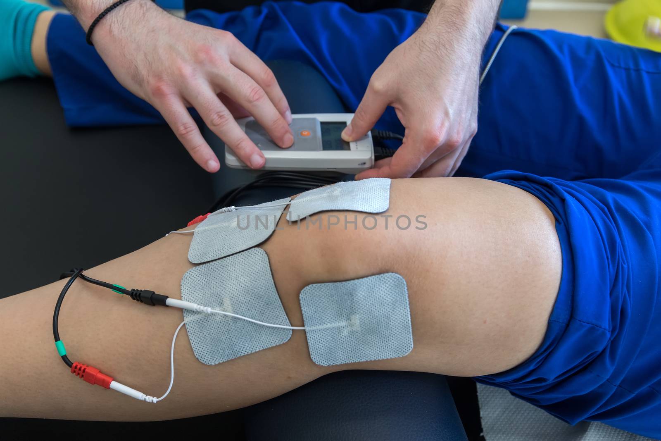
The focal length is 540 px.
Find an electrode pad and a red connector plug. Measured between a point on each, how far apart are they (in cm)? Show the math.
Electrode pad: pixel (238, 298), depth ≈ 26.9 cm
Red connector plug: pixel (91, 375), depth ≈ 26.9 cm
Gap in the image plane ≈ 8.2 cm
Depth gap = 26.9 - 26.9 = 0.0 cm
Total distance = sqrt(gap in the image plane^2 + depth gap^2) = sqrt(8.2^2 + 0.0^2) = 8.2 cm
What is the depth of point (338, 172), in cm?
38.6
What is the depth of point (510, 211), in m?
0.28
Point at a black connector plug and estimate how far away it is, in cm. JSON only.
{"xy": [148, 297], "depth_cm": 26.9}
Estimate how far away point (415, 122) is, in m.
0.34
